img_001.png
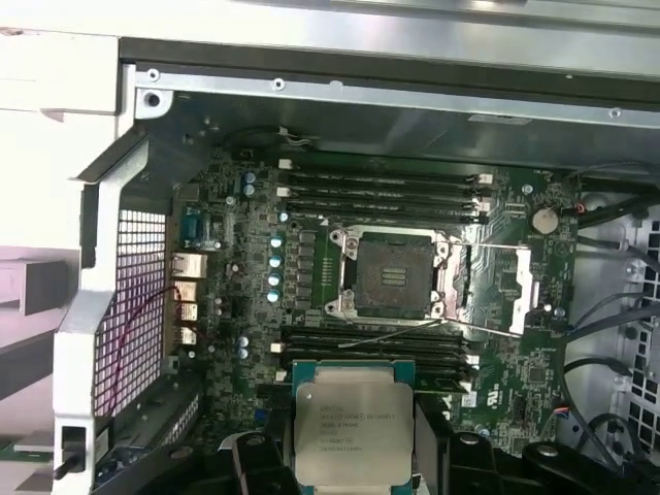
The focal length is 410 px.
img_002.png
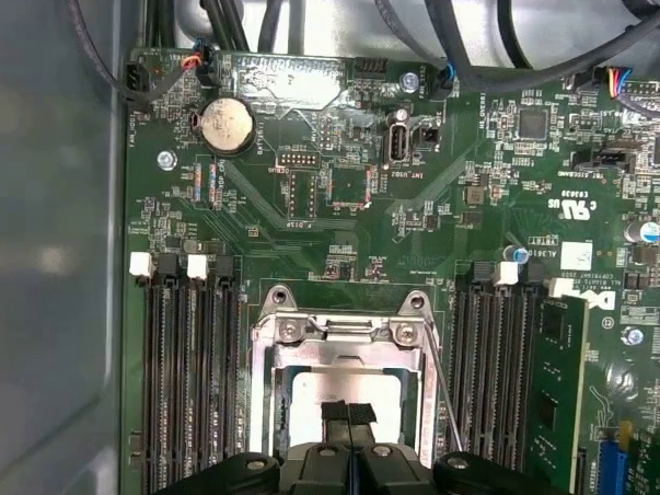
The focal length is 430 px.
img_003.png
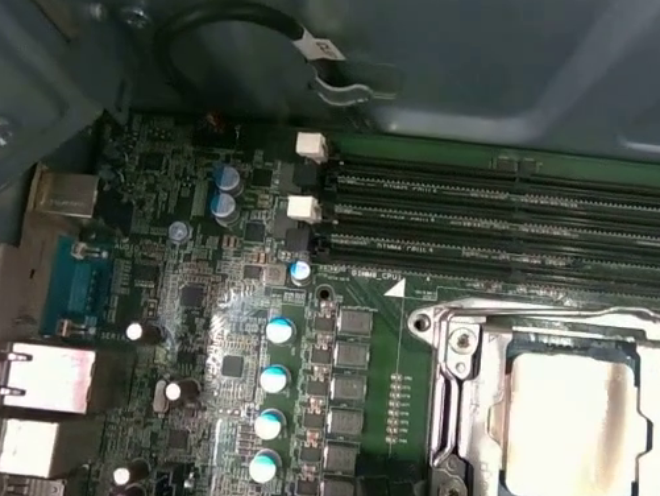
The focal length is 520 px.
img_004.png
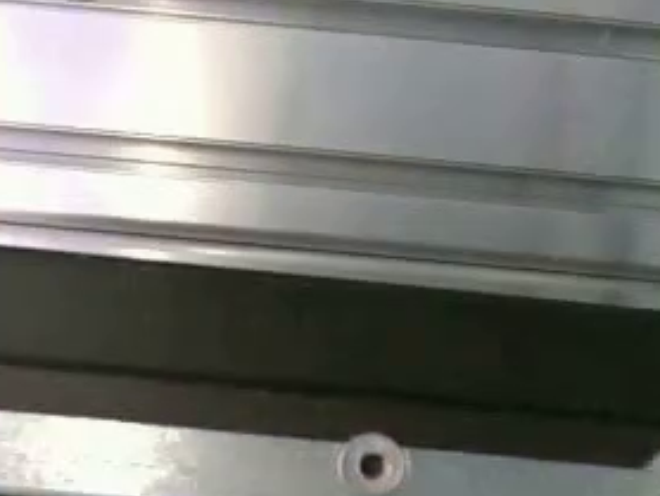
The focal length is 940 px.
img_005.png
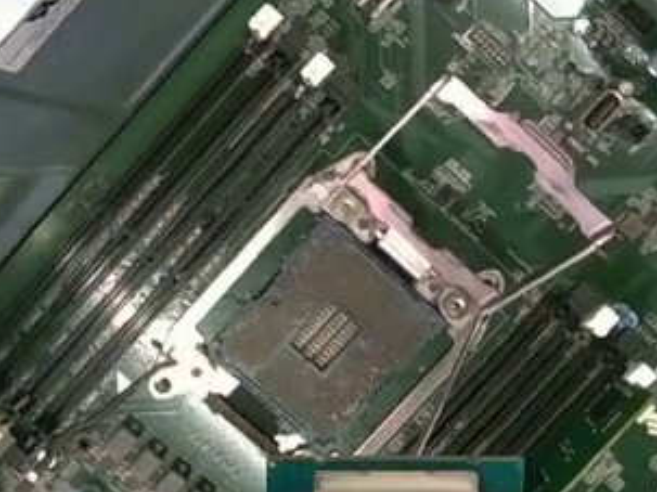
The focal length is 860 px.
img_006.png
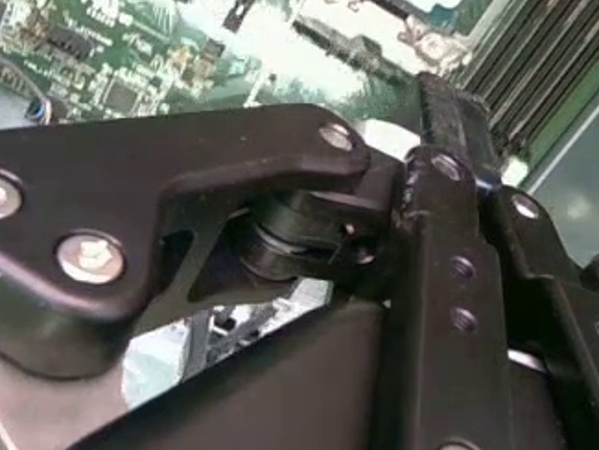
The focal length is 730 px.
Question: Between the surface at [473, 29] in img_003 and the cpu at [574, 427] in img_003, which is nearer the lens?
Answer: The surface at [473, 29] in img_003.

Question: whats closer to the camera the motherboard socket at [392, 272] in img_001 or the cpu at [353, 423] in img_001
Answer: The cpu.

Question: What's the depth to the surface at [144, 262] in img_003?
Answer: 177 mm.

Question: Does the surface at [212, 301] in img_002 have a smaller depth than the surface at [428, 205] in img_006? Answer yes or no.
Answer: No.

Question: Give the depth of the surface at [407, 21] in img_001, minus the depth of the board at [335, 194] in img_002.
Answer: 160 mm.

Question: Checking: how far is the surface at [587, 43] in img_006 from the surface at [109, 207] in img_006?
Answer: 242 mm.

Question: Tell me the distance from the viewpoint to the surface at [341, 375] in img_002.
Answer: 171 mm.

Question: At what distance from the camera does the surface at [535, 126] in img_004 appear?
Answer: 244 mm.

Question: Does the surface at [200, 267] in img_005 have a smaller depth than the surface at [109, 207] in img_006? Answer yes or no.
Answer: No.

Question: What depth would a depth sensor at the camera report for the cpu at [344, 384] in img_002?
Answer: 171 mm.

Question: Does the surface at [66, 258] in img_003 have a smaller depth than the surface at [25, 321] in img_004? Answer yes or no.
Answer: No.

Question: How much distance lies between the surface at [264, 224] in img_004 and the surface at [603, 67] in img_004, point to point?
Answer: 96 mm.

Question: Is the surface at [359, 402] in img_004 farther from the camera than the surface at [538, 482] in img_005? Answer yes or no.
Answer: No.

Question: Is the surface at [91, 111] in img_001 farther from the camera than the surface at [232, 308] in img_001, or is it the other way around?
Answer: The surface at [232, 308] in img_001.

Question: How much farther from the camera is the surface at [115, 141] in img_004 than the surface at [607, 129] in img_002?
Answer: 64 mm.

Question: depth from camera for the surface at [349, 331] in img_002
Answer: 173 mm.

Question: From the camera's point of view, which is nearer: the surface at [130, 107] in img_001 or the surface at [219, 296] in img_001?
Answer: The surface at [130, 107] in img_001.

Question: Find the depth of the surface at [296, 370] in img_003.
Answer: 167 mm.

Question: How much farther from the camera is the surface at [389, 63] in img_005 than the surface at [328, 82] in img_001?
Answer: 106 mm.

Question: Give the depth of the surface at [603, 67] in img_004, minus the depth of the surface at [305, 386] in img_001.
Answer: 101 mm.

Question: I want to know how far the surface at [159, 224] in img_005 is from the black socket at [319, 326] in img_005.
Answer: 60 mm.

